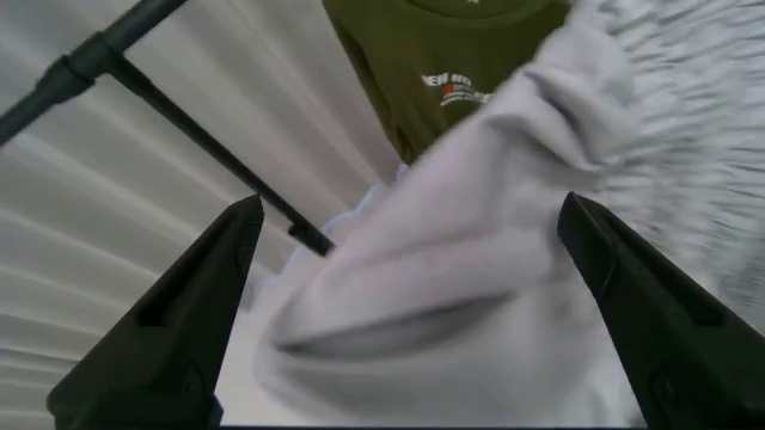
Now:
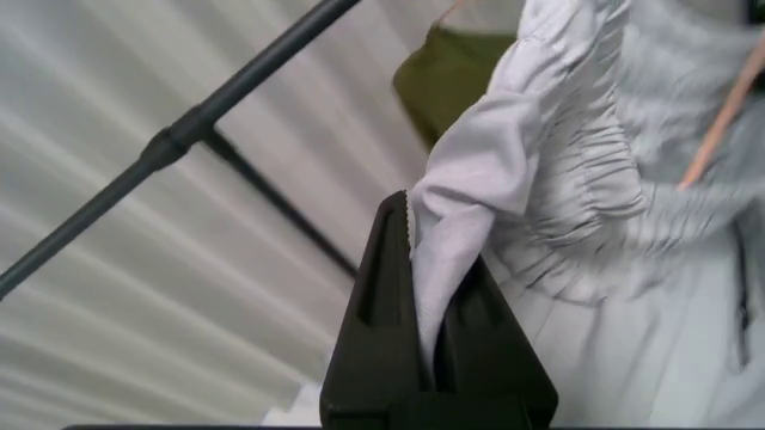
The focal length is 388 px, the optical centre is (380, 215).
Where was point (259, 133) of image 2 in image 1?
[162, 46]
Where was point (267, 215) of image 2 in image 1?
[177, 138]
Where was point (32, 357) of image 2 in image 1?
out of view
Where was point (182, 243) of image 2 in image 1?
[79, 166]
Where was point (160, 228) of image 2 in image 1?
[50, 151]
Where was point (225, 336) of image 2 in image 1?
[139, 261]
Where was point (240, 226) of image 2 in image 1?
[147, 149]
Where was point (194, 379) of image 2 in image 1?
[108, 304]
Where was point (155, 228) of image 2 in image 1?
[44, 151]
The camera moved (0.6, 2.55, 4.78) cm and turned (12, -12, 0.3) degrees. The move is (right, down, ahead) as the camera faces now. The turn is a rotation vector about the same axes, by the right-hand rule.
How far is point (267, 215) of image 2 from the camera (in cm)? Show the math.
Same point in image 1: (177, 138)
Lens distortion: small
Corrected for the turn = (177, 138) rotated by (-12, 12, -0.3) degrees = (274, 224)
Disparity in y = 224 - 215 = 9 px, too small to triangulate
Depth ≈ 115.7 cm
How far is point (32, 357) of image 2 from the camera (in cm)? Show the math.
Same point in image 1: out of view, so can't triangulate
Depth ≈ 110.6 cm
